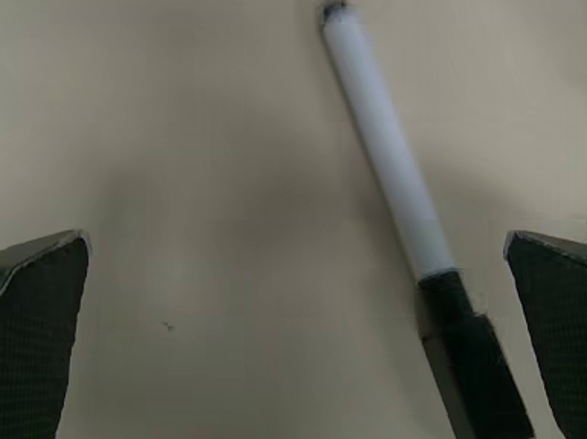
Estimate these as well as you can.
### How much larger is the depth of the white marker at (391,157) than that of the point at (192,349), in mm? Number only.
24

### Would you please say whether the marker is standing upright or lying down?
The marker is lying down on the surface.

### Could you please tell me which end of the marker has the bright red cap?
Neither end has a red cap; the thick end of the marker nearest the bottom of the photo is black.

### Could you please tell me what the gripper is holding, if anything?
Nothing

